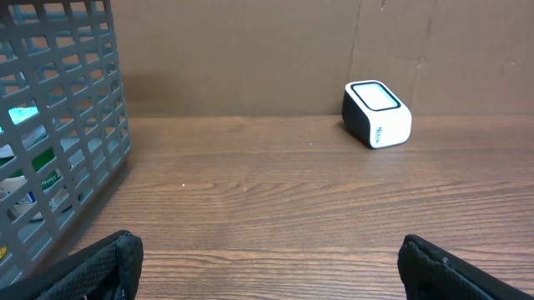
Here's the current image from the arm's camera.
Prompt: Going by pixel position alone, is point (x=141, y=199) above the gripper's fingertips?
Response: yes

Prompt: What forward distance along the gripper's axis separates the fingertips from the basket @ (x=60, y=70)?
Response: 18.5 centimetres

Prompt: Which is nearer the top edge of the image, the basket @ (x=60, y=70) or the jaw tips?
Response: the basket @ (x=60, y=70)

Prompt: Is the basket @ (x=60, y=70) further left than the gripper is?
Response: yes

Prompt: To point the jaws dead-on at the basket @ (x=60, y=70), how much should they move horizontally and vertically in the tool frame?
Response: left 19.3 centimetres and up 3.0 centimetres

